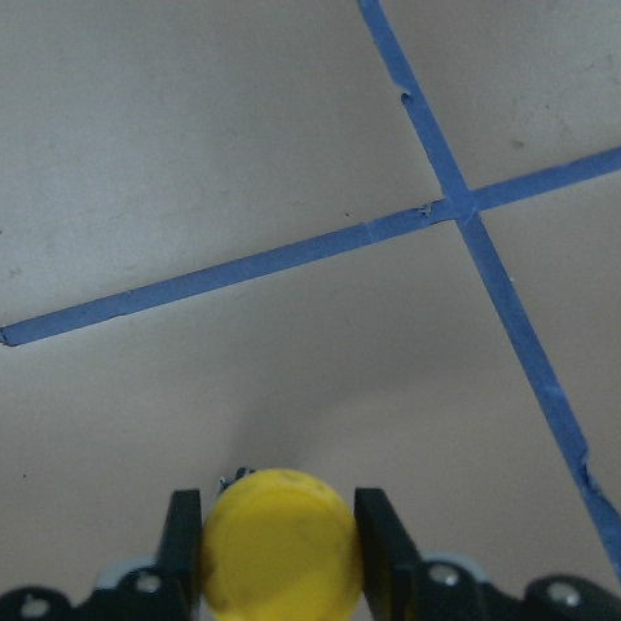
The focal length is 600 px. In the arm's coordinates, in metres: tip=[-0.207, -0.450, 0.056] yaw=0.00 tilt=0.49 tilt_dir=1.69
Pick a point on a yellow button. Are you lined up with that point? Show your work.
Yellow button: at (280, 558)
Spot straight below the gripper: (277, 529)
Offset right in the image ≈ 0.001 m
Offset up in the image ≈ -0.007 m
Image right, in the arm's axes = (cos(yaw), sin(yaw)) = (cos(0.00), sin(0.00)) = (1.000, 0.000)
Image up, in the arm's axes = (-sin(yaw), cos(yaw)) = (0.000, 1.000)
Move = offset right × image right + offset up × image up = 0.001 × (1.000, 0.000) + (-0.007) × (0.000, 1.000) = (0.001, -0.007) m
New position = tip + move = (-0.207, -0.450) + (0.001, -0.007) = (-0.206, -0.457) m
Length of the move = √(0.001² + (-0.007)²) = 0.007 m
Lined up (within 0.02 m)? 0.007 < 0.02, so yes
